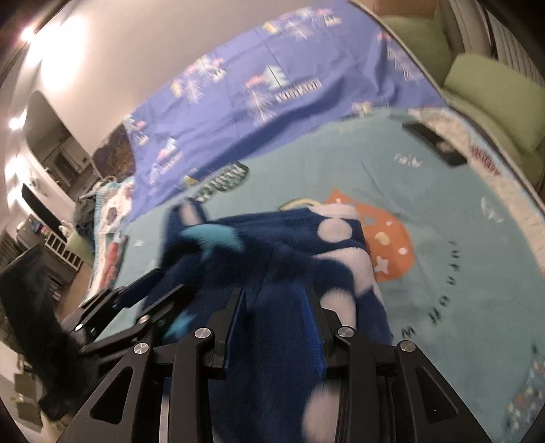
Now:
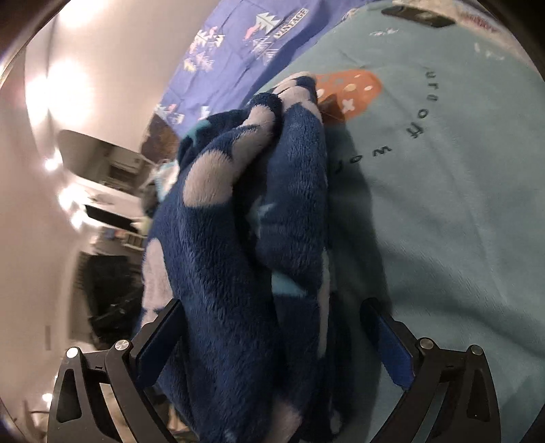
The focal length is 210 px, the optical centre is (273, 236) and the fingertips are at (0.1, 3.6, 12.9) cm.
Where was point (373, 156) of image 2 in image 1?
[401, 336]
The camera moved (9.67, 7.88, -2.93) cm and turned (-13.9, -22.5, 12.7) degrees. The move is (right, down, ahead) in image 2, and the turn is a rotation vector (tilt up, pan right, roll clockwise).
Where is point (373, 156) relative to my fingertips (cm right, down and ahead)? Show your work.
Same point in image 1: (401, 336)
Lens distortion: too large to triangulate
Depth by eye ~ 12.4 cm
Right of the camera ~ 6.9 cm
Down from the camera ~ -5.5 cm
From the fingertips = (right, down, depth) - fingertips = (6.9, -5.5, 12.4) - (0.1, 3.6, 12.9) = (6.8, -9.1, -0.5) cm
Between the fingers? no
